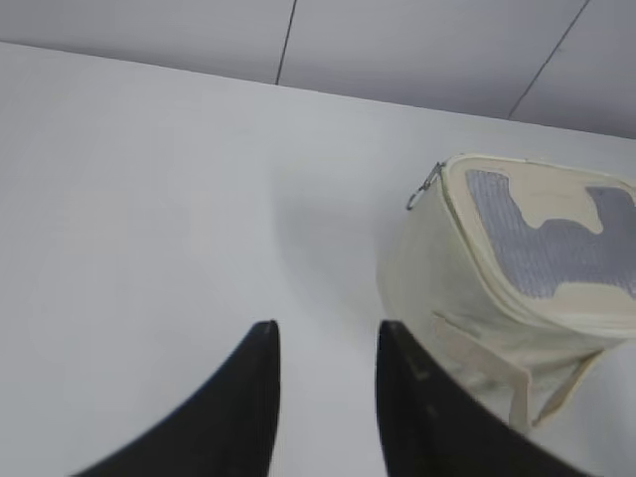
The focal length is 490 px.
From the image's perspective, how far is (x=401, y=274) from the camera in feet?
1.380

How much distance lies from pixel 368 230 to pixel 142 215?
0.738 ft

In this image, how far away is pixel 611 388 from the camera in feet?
1.536

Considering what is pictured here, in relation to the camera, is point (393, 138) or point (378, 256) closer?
point (378, 256)

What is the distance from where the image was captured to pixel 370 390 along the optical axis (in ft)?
1.317

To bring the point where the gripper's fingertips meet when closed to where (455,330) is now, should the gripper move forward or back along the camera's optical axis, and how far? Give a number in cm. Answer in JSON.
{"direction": "forward", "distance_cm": 23.8}

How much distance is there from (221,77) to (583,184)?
43.0 cm

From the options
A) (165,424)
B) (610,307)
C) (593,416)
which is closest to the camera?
(165,424)

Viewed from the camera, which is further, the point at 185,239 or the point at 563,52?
the point at 563,52

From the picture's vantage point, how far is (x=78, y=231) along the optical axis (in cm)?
42.5

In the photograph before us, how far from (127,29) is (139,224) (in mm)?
268

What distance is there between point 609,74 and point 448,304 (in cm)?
57.2

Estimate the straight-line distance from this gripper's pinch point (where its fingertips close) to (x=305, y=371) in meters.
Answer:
0.290

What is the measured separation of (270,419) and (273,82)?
60.6 cm

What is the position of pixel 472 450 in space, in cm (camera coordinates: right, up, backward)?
(2.1, -3.2, -6.8)

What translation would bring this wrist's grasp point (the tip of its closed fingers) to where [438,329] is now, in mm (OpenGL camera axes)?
(88, -45, -248)

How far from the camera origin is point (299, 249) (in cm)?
47.5

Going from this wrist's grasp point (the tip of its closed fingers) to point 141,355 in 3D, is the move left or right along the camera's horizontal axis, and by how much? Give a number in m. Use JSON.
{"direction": "left", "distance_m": 0.136}

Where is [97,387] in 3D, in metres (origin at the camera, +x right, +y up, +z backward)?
(-0.156, -0.117, -0.349)

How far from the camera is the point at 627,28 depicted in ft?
2.195

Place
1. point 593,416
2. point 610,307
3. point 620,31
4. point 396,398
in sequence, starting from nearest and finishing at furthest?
1. point 396,398
2. point 610,307
3. point 593,416
4. point 620,31

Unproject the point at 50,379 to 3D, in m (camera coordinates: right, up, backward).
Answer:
(-0.187, -0.109, -0.344)

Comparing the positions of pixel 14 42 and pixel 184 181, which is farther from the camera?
pixel 14 42

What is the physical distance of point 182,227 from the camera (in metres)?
0.456

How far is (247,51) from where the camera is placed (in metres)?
0.619

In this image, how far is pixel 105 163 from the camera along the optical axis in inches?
18.97

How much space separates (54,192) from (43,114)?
4.23 inches
